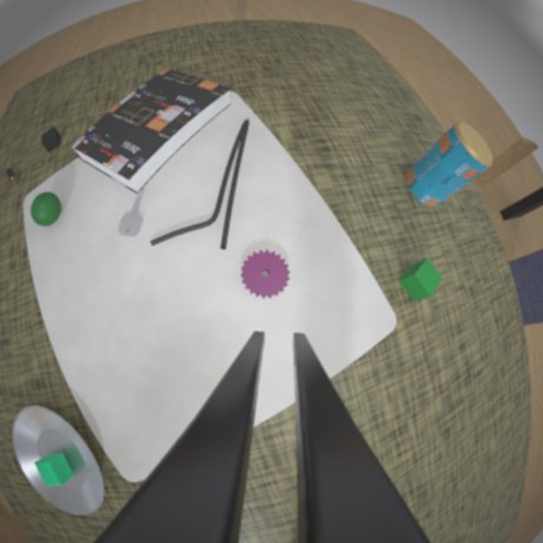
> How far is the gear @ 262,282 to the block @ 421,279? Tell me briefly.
approx 17.3cm
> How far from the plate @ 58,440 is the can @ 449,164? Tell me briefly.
Around 55.7cm, point to point.
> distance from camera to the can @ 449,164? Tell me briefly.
It's roughly 23.6cm from the lens.
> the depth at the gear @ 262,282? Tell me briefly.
Estimated at 24.7cm.
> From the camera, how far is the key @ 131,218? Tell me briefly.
Around 25.2cm.
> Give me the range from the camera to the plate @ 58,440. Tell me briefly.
17.4cm.
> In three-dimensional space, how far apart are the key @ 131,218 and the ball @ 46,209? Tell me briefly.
My estimate is 11.2cm.
